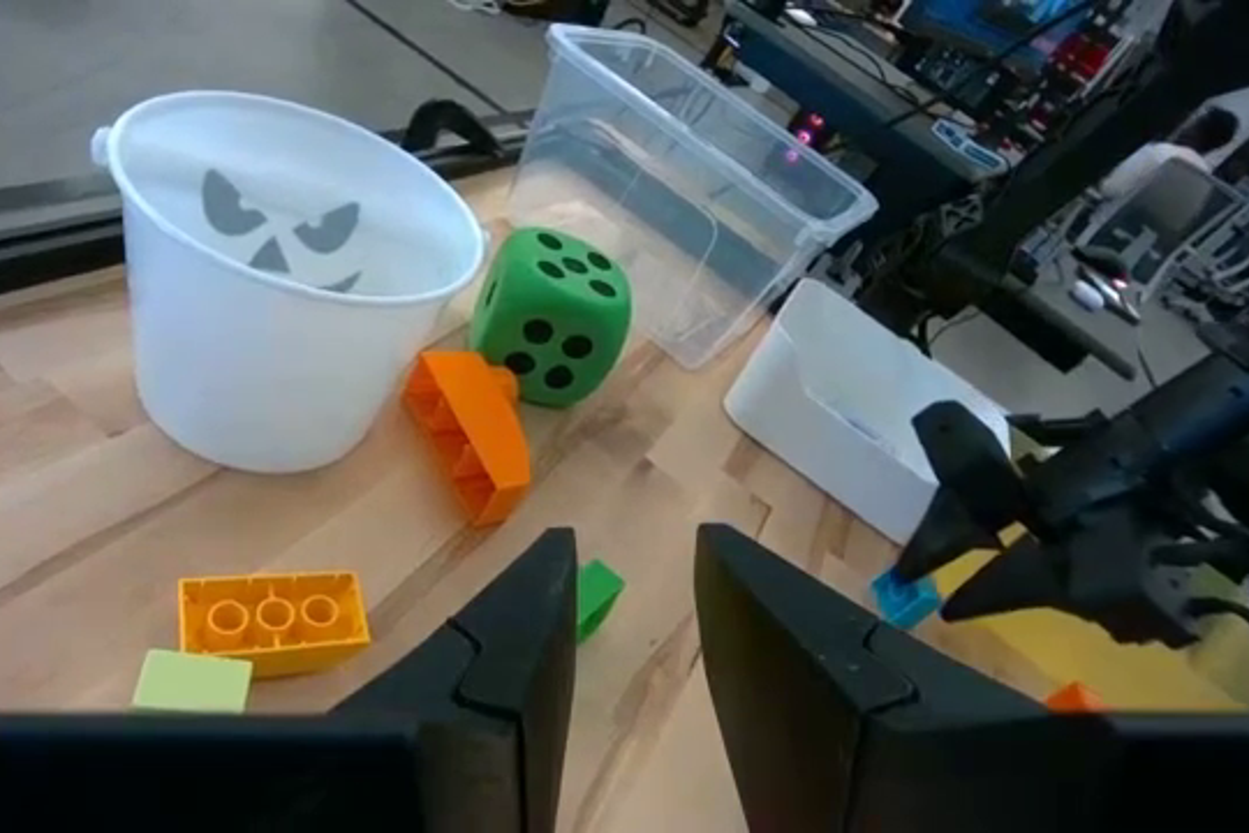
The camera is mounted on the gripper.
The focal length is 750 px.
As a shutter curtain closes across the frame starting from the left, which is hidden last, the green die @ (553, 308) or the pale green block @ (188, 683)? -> The green die.
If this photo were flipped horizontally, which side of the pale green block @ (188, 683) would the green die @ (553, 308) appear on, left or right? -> Left.
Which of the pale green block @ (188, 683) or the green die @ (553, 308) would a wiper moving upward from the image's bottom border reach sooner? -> The pale green block.
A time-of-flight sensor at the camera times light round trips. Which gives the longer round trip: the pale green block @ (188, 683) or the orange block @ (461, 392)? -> The orange block.
